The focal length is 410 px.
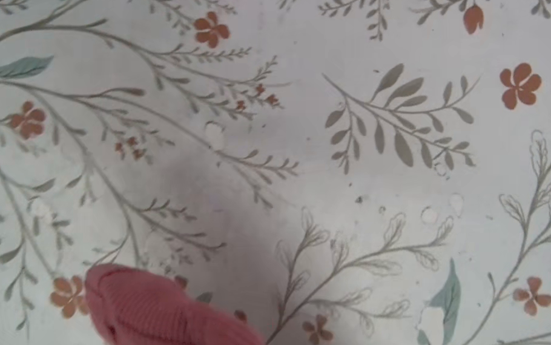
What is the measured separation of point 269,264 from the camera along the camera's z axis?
177 mm

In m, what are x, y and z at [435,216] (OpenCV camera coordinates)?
(0.064, 0.016, 0.177)

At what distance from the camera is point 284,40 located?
0.561 feet

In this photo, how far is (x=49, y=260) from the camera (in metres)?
0.175

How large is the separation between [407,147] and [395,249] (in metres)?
0.040

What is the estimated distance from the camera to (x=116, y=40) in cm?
17.0

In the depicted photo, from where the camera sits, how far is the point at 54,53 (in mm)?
169

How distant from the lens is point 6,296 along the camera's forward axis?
17.6 centimetres

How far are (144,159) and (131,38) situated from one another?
0.163 ft

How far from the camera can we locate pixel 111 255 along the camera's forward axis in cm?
17.6

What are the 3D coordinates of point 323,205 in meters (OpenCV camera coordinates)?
(0.019, 0.013, 0.176)

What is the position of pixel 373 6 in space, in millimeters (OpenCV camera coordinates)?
(40, -65, 171)

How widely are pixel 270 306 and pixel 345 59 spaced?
103 millimetres

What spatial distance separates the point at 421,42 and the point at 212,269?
0.125 meters

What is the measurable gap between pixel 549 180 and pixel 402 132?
0.199ft

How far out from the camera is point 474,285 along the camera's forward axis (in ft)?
0.588

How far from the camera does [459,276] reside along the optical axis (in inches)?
7.05

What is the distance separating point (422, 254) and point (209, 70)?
11.5 cm
